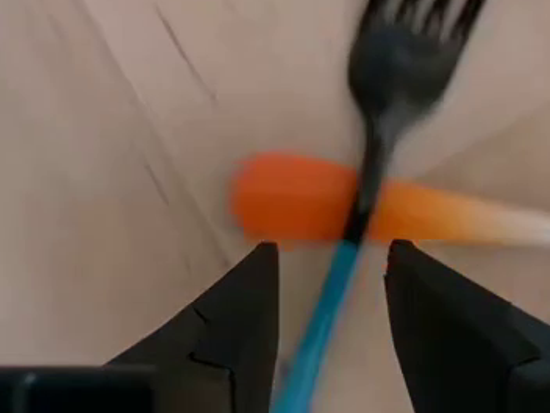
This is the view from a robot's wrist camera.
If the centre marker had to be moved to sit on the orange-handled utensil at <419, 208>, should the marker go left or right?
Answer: right
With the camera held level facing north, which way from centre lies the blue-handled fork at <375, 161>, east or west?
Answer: east
